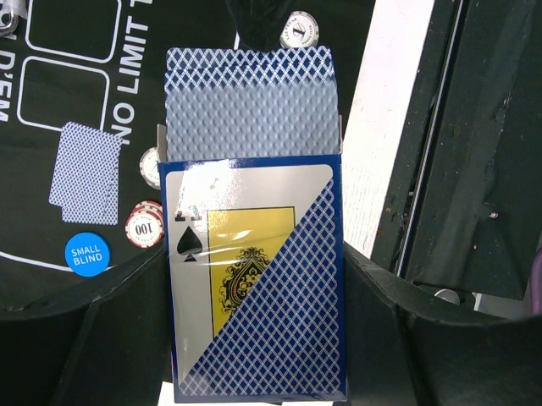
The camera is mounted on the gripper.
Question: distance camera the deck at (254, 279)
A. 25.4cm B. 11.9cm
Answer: B

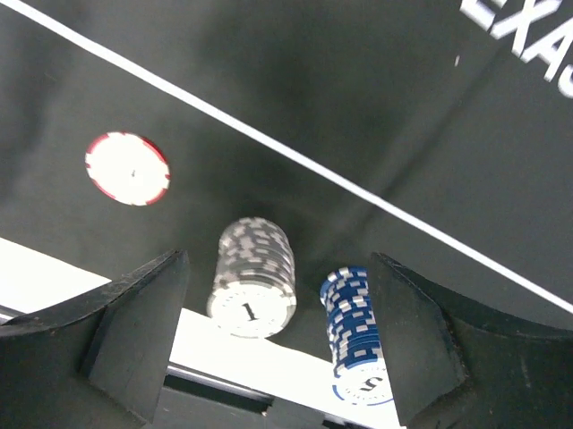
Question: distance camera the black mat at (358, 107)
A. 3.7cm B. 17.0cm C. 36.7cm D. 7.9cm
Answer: B

